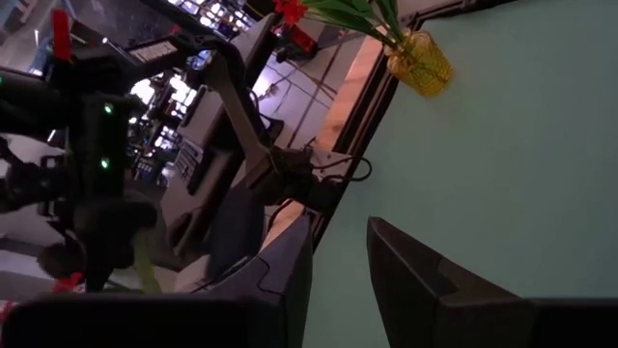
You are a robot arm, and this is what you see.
What advance is still needed to bring the fingertips level with the yellow vase? Use a full sentence.
The along-axis distance from the fingertips to the yellow vase works out to 380 millimeters.
Which direction and how far sideways to align the fingertips with the yellow vase? Use a full sentence.
Taken left-right from the claw, the yellow vase is located 143 millimeters to the right.
My hand camera: how far up or down to the yellow vase from my aim? Use a full sentence.
In the gripper frame, the yellow vase's up/down displacement from the approach line is 44 millimeters up.
